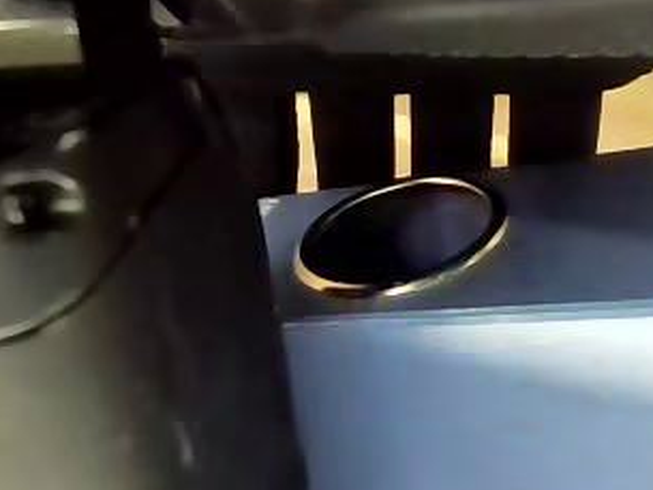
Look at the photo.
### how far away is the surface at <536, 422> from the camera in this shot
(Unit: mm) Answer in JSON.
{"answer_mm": 73}

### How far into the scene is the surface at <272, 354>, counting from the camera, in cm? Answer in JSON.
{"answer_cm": 6.8}

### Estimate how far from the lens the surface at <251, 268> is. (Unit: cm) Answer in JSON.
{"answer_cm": 6.4}

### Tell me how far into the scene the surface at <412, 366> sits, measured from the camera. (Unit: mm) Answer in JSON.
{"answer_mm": 72}

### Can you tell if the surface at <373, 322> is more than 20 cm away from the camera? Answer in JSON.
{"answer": false}

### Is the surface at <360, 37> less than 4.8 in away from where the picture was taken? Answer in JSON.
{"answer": true}

